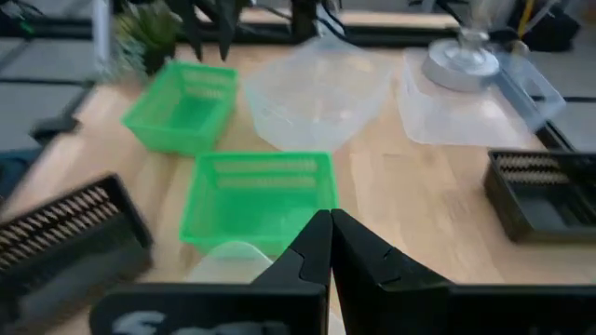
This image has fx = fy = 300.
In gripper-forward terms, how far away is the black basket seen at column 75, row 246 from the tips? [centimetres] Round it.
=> 17 cm in the pointing direction.
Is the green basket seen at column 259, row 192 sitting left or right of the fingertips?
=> From what I can see, left.
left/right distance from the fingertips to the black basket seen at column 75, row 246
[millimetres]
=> Roughly 248 mm left for the black basket seen at column 75, row 246.
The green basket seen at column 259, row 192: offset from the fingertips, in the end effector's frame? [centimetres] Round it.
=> Measured from the fingertips in the end effector's frame, the green basket seen at column 259, row 192 lies 6 cm left, 10 cm down and 24 cm forward.
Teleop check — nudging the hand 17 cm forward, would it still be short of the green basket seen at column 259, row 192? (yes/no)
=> yes
